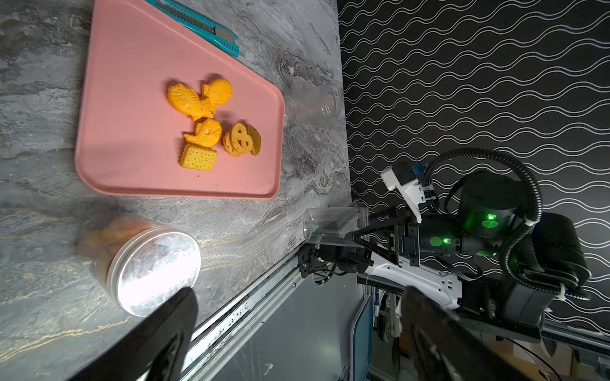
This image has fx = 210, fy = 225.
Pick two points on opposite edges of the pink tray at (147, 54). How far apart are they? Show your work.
Actual span: about 31.3 cm
Edges: (83, 94), (283, 106)
Apparent span = sqrt((283 - 83)^2 + (106 - 94)^2) = 200 px
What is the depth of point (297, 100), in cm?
49.7
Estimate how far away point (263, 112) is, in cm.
42.8
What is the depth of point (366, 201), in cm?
81.5
